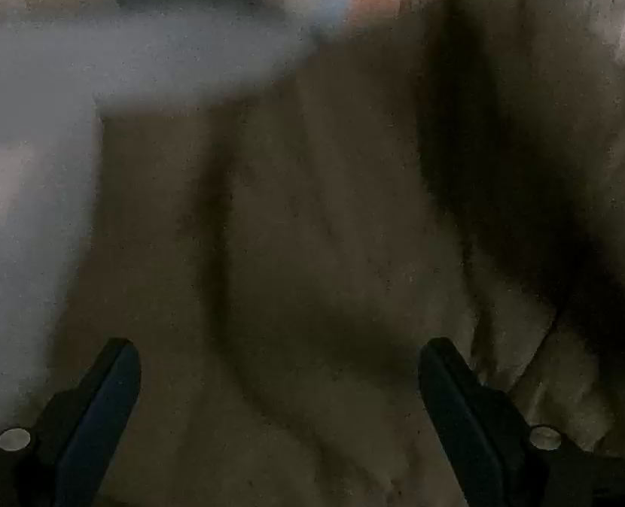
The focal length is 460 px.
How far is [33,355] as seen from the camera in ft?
0.677

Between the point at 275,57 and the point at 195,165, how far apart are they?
281 millimetres

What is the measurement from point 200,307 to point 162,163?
7.1cm

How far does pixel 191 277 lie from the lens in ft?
0.556

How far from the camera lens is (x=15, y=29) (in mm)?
394

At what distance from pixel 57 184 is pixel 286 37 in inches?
11.86

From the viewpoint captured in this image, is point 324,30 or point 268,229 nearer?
point 268,229

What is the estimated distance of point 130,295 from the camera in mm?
162

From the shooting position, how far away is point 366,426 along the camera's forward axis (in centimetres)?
14.3

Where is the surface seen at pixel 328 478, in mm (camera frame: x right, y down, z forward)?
(6, 75, 142)

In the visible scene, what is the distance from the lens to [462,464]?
8.6 cm

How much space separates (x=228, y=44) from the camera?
17.08 inches

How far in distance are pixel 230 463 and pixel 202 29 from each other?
44.2 centimetres

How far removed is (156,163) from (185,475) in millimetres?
130

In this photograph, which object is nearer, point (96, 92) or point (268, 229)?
point (268, 229)

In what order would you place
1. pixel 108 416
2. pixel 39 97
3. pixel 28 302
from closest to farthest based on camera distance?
pixel 108 416 < pixel 28 302 < pixel 39 97

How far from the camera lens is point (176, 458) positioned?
0.457ft

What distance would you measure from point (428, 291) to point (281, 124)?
88mm

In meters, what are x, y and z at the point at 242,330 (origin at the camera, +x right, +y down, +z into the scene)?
(-0.024, 0.026, 0.155)

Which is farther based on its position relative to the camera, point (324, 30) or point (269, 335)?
point (324, 30)

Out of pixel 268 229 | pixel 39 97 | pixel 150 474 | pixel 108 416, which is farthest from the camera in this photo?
pixel 39 97

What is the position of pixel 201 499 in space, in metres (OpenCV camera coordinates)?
(-0.035, 0.082, 0.135)

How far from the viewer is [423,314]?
0.156 meters
